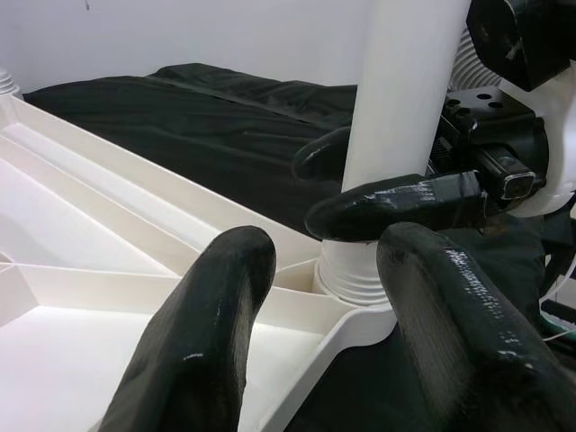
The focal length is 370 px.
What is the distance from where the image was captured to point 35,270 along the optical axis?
0.207 m

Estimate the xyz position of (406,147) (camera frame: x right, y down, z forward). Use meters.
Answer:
(0.051, -0.030, 0.164)

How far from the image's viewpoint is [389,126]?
0.161 meters

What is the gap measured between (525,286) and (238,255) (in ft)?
0.857

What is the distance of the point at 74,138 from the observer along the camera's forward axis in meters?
0.362

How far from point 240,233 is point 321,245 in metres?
0.127

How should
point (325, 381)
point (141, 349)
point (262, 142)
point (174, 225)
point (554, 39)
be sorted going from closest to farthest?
point (141, 349), point (554, 39), point (325, 381), point (174, 225), point (262, 142)

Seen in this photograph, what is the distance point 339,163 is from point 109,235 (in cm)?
18.3

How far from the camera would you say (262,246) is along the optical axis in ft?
0.298

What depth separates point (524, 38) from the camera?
0.451 ft

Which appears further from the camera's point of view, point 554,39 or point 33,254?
point 33,254

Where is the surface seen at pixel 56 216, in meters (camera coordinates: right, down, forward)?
(-0.188, 0.001, 0.293)

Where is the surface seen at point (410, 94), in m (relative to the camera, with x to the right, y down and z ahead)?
(0.050, -0.051, 0.155)

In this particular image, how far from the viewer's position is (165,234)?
247 millimetres

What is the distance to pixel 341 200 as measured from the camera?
0.161 m

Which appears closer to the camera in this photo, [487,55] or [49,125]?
[487,55]

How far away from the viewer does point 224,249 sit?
81 millimetres

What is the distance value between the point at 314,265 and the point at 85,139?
10.61 inches

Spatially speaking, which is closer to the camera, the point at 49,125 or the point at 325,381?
the point at 325,381

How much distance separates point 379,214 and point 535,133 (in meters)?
0.080

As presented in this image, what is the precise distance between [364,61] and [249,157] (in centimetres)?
26.1

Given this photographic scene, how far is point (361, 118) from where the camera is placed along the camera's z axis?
0.170m

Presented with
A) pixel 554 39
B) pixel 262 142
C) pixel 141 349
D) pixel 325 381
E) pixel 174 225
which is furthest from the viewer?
pixel 262 142
